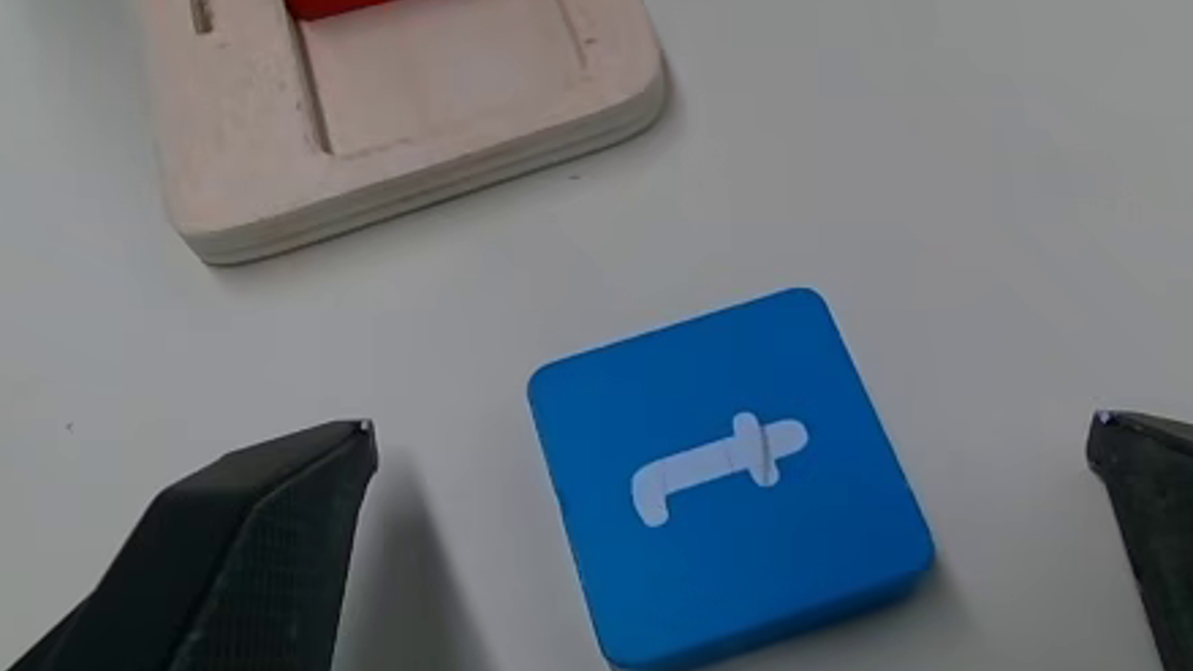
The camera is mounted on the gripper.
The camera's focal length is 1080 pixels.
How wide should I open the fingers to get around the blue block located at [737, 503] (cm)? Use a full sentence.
The real width of the blue block located at [737, 503] is roughly 3.1 centimeters.

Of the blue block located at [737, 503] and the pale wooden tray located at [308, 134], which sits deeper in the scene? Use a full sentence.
Of the two, the blue block located at [737, 503] and the pale wooden tray located at [308, 134], the farther is the pale wooden tray.

